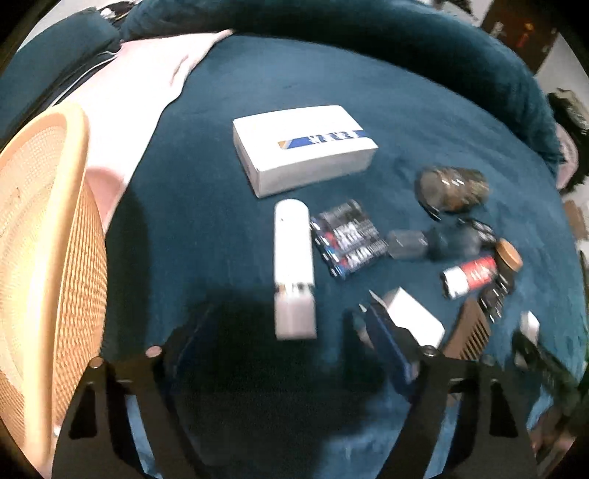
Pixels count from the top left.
In this photo, of pixel (377, 165) and pixel (256, 429), the more distant one is pixel (377, 165).
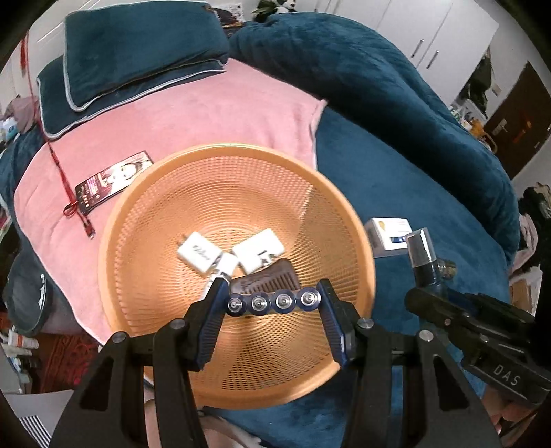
In this photo, of pixel (174, 86) and pixel (302, 272), the more distant one is pixel (174, 86).
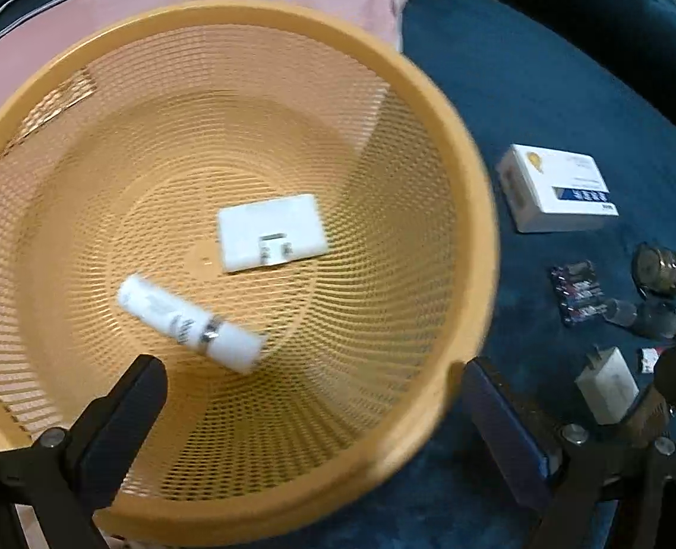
In this photo, of pixel (421, 358) and pixel (378, 199), the more distant one is pixel (378, 199).
